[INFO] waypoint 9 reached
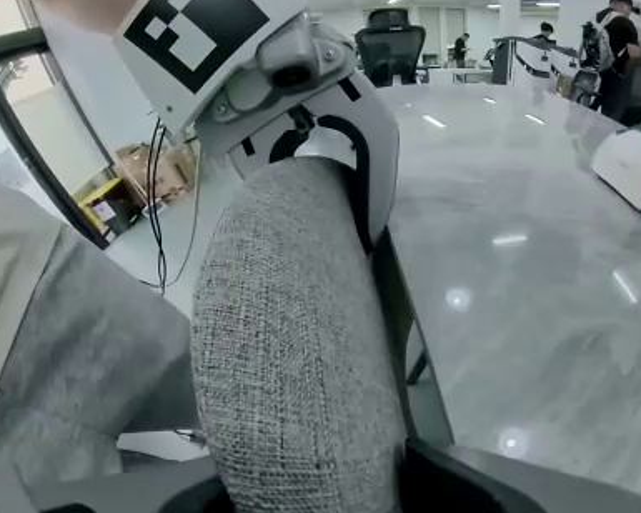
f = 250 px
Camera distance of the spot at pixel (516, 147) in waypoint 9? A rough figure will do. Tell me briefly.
25cm, roughly.

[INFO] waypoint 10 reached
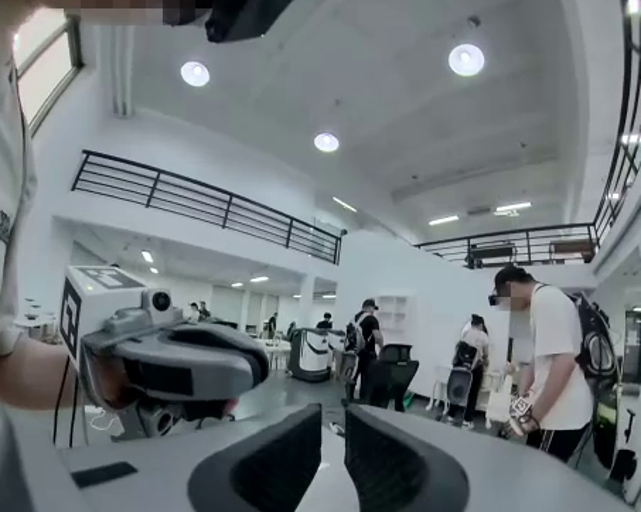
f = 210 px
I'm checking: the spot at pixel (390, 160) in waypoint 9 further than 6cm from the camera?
Yes

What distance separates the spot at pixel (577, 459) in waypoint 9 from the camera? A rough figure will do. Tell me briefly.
Roughly 5cm from the viewpoint.

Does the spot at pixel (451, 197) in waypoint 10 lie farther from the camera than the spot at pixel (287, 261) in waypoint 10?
Yes

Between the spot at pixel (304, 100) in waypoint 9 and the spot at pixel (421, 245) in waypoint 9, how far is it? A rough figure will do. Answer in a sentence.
It comes to 11cm.

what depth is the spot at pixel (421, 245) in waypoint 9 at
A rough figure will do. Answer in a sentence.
The depth is 16cm.

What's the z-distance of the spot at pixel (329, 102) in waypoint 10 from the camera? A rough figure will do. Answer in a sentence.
I'd estimate 421cm.

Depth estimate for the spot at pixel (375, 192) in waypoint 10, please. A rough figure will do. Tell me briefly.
Approximately 680cm.

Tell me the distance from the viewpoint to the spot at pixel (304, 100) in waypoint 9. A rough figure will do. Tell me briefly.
Depth: 14cm.

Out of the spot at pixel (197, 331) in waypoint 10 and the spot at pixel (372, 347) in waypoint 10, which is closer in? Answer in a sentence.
The closer one is the spot at pixel (197, 331) in waypoint 10.

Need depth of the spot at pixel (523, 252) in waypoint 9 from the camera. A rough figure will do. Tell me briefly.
About 13cm.

